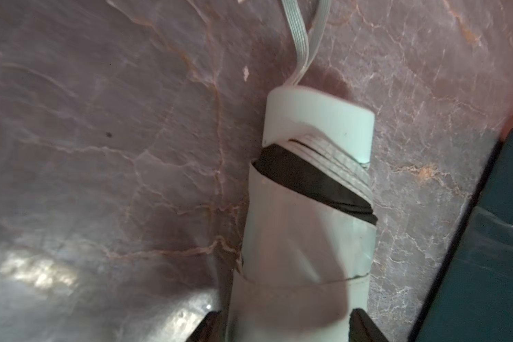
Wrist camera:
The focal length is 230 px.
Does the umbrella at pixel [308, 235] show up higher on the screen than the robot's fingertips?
Yes.

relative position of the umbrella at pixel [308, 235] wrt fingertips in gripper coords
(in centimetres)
0.8 cm right, 3.4 cm up and 0.8 cm forward from the fingertips.

